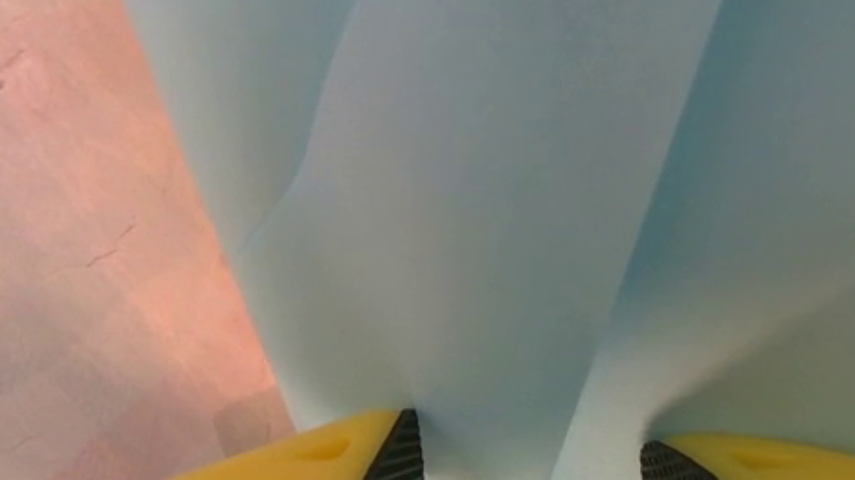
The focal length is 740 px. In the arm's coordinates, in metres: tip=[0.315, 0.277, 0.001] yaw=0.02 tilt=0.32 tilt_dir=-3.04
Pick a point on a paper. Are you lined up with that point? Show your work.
Paper: at (567, 51)
Going straight down, the gripper lands at: (550, 445)
Offset right in the picture ≈ 0.003 m
Offset up in the picture ≈ 0.053 m
Picture right, in the arm's axes = (cos(yaw), sin(yaw)) = (cos(0.02), sin(0.02)) = (1.000, 0.020)
Picture up, in the arm's axes = (-sin(yaw), cos(yaw)) = (-0.020, 1.000)
Move = offset right × picture right + offset up × picture up = 0.003 × (1.000, 0.020) + 0.053 × (-0.020, 1.000) = (0.002, 0.053) m
Goal = tip + move = (0.315, 0.277) + (0.002, 0.053) = (0.317, 0.330) m
Length of the move = √(0.002² + 0.053²) = 0.053 m
Lined up (within 0.02 m)? 0.053 ≥ 0.02, so no
